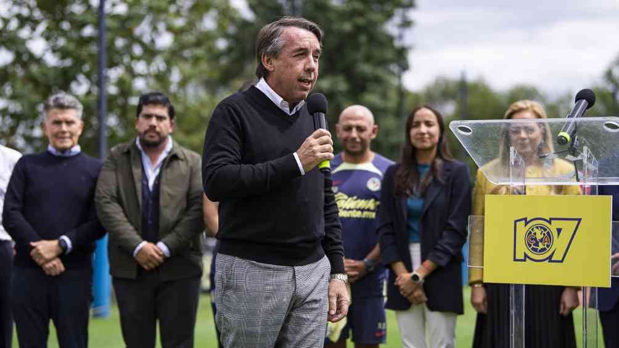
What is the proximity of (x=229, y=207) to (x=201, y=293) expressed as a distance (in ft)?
45.7

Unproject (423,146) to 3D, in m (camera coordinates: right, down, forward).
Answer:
(0.88, -0.21, 5.86)

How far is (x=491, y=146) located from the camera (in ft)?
12.4

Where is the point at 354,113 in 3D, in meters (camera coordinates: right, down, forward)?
(0.37, -0.50, 6.23)

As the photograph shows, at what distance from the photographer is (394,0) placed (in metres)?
31.1

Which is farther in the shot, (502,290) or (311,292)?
(502,290)

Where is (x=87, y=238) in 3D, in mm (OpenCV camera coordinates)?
(-1670, 486, 5691)

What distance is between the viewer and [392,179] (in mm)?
5863

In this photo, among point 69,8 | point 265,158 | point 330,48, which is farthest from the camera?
point 330,48

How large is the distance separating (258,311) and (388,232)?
2.52m

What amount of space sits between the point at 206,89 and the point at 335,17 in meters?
7.64

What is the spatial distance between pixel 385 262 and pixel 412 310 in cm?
42

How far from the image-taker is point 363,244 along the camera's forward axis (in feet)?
20.0

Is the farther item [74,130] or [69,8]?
[69,8]

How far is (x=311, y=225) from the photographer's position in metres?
3.48

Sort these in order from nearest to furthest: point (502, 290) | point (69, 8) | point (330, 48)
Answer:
point (502, 290) → point (69, 8) → point (330, 48)

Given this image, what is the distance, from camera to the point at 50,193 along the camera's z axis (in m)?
5.69

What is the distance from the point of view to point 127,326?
5.49m

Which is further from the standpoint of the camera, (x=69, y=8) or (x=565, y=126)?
(x=69, y=8)

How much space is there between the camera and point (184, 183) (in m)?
5.68

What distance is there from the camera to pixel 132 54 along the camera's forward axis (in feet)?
50.1

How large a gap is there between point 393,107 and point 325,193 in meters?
26.5

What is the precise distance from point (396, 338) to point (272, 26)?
6356mm
